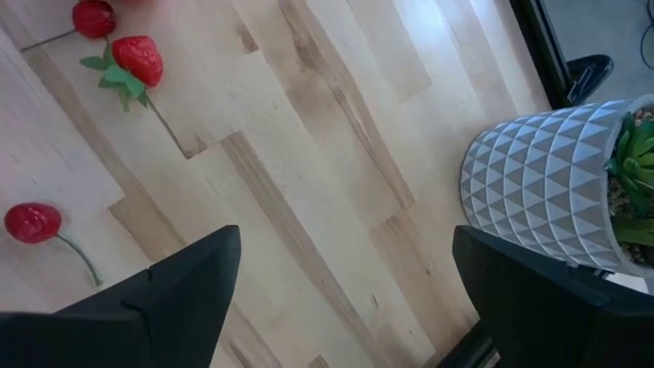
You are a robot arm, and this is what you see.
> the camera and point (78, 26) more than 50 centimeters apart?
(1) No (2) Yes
1
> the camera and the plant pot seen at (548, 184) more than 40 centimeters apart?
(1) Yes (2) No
2
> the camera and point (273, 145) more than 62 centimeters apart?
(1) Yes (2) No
2
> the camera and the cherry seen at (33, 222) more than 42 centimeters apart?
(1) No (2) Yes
1
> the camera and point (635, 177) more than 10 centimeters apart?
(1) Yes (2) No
1
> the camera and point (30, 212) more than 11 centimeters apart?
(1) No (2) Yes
2
